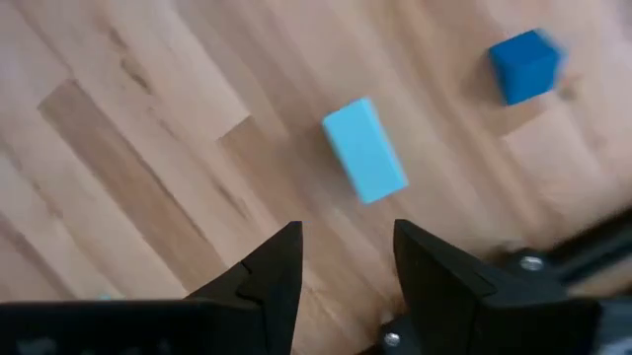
Operator: What translation of the gripper, in its own frame, lands the fingertips on the light teal block (cm)? Return JSON. Use signs: + is right and down and forward.
Robot: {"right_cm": 1.6, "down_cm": -0.3, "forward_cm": 9.5}
Operator: What translation of the gripper, in its own frame, lands the fingertips on the blue cube (cm)? Return JSON. Count right and down and forward as positive.
Robot: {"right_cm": 11.2, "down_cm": -5.2, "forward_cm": 10.8}
